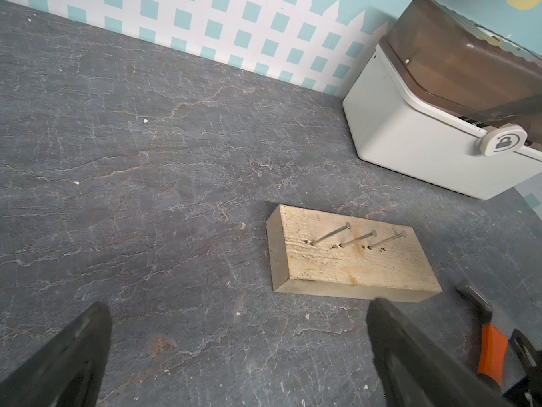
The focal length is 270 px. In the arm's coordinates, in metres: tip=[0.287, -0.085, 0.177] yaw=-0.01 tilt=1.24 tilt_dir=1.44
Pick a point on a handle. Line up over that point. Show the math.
Handle: at (495, 340)
Spot straight below the gripper: (171, 383)
Gap right in the image ≈ 0.379 m
Gap up in the image ≈ 0.048 m
Image right, in the arm's axes = (cos(yaw), sin(yaw)) = (cos(-0.01), sin(-0.01)) = (1.000, -0.010)
Image up, in the arm's axes = (-sin(yaw), cos(yaw)) = (0.010, 1.000)
Move = gap right * image right + gap up * image up = 0.379 * (1.000, -0.010) + 0.048 * (0.010, 1.000) = (0.379, 0.044) m
New position = tip + move = (0.287, -0.085) + (0.379, 0.044) = (0.666, -0.041) m
Distance to move = sqrt(0.379^2 + 0.044^2) = 0.382 m
Lined up to begin with (within 0.02 m)? 0.382 >= 0.02, so no
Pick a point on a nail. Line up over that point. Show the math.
Nail: at (348, 227)
Spot straight below the gripper: (171, 383)
Gap right in the image ≈ 0.160 m
Gap up in the image ≈ 0.125 m
Image right, in the arm's axes = (cos(yaw), sin(yaw)) = (cos(-0.01), sin(-0.01)) = (1.000, -0.010)
Image up, in the arm's axes = (-sin(yaw), cos(yaw)) = (0.010, 1.000)
Move = gap right * image right + gap up * image up = 0.160 * (1.000, -0.010) + 0.125 * (0.010, 1.000) = (0.161, 0.123) m
New position = tip + move = (0.287, -0.085) + (0.161, 0.123) = (0.448, 0.038) m
Distance to move = sqrt(0.161^2 + 0.123^2) = 0.203 m
Lined up to begin with (within 0.02 m)? 0.203 >= 0.02, so no
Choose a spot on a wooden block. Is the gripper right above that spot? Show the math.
Wooden block: at (391, 272)
Spot straight below the gripper: (171, 383)
Gap right in the image ≈ 0.224 m
Gap up in the image ≈ 0.097 m
Image right, in the arm's axes = (cos(yaw), sin(yaw)) = (cos(-0.01), sin(-0.01)) = (1.000, -0.010)
Image up, in the arm's axes = (-sin(yaw), cos(yaw)) = (0.010, 1.000)
Move = gap right * image right + gap up * image up = 0.224 * (1.000, -0.010) + 0.097 * (0.010, 1.000) = (0.225, 0.095) m
New position = tip + move = (0.287, -0.085) + (0.225, 0.095) = (0.512, 0.010) m
Distance to move = sqrt(0.225^2 + 0.095^2) = 0.244 m
Lined up (within 0.02 m)? 0.244 >= 0.02, so no
